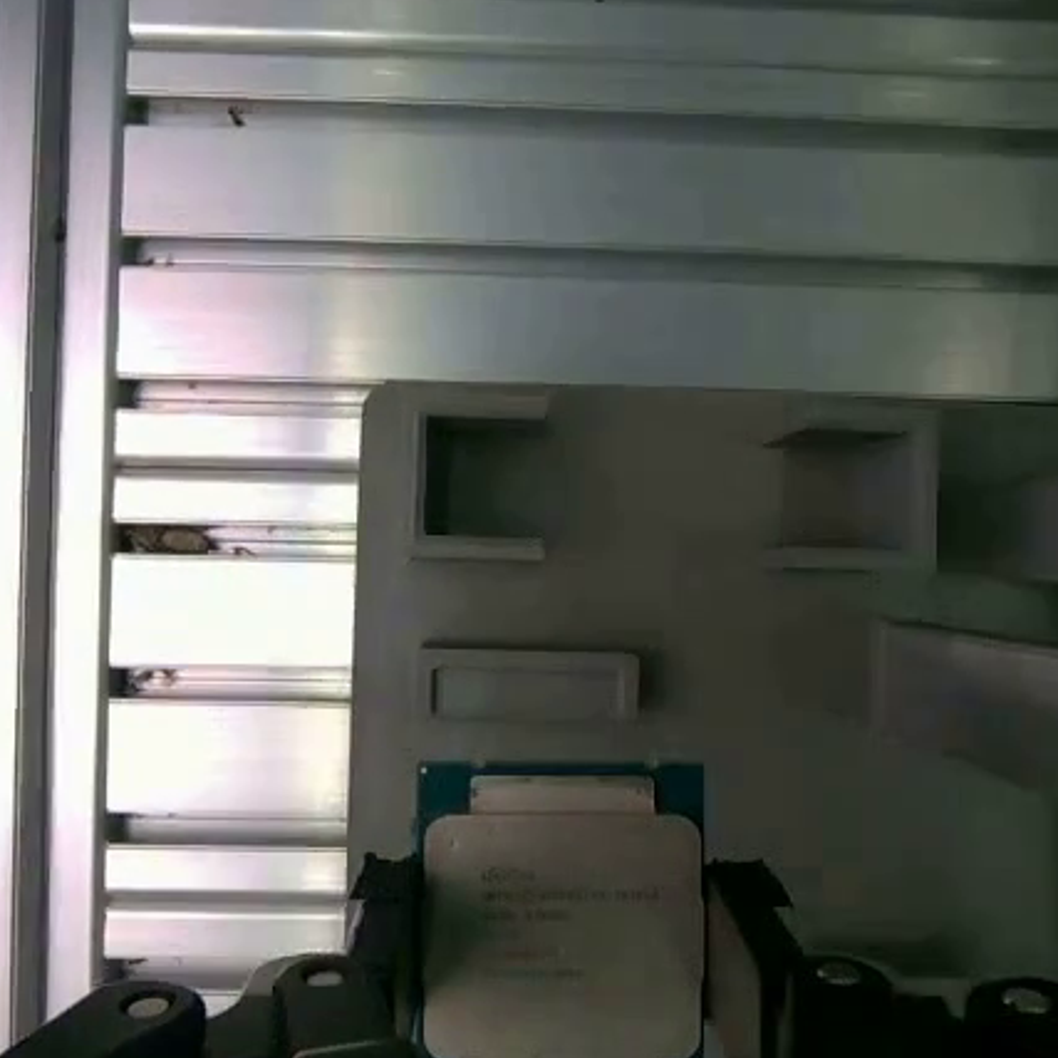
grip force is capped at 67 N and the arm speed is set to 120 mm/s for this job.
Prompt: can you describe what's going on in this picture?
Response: a gripper with dark jaws is holding a computer processor with a metal lid above a plain grey surface with raised, frame-like shapes on it. shiny slotted metal profiles run along the top and left side. the left side is brightly lit while the right side is quite dim.

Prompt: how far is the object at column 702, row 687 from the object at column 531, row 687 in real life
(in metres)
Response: 0.049 m

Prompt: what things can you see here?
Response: a processor chip, black gripper fingers, slotted metal profiles and a grey panel with raised shapes.

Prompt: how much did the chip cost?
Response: can't tell from a photo.

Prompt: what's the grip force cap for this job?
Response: the grip force is capped at 67 N.

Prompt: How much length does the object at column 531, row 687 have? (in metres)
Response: 0.054 m

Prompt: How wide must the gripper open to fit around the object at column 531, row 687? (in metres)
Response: 0.018 m

